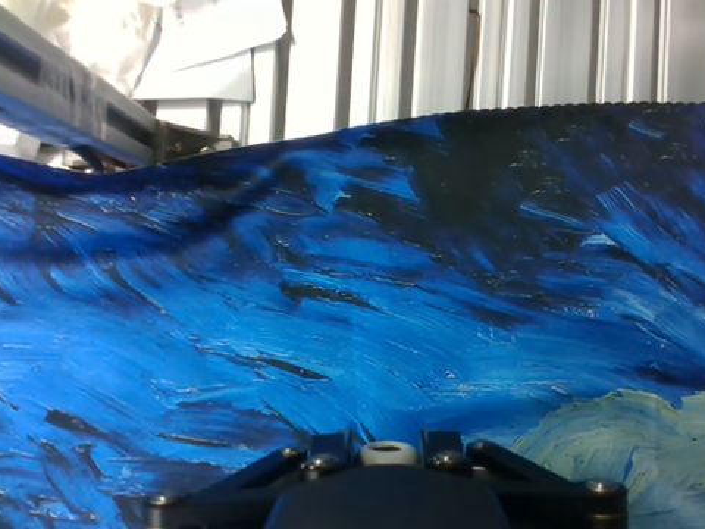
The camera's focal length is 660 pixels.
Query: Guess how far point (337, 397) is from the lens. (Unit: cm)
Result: Point (337, 397) sits about 41.0 cm away.
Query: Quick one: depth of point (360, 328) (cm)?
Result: 41.1 cm or so.
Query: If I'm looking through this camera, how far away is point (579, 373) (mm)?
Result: Maybe 405 mm.
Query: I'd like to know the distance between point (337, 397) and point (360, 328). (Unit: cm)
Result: It's about 4.5 cm.
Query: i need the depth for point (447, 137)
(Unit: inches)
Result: Depth: 16.0 in.
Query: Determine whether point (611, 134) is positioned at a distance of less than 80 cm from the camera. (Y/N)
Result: Y
